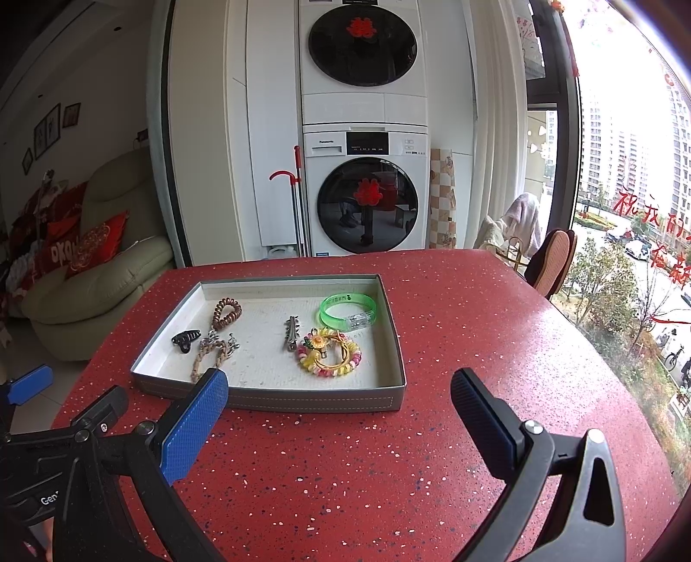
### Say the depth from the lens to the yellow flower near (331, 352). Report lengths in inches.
It's about 11.6 inches away.

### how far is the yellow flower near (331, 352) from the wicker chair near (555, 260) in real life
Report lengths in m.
approx 0.762 metres

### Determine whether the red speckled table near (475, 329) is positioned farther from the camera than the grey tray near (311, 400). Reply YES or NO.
YES

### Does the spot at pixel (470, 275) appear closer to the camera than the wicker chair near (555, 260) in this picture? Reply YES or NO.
YES

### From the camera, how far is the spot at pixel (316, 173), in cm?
Maybe 113.8 centimetres.

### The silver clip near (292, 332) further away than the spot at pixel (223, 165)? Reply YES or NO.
NO

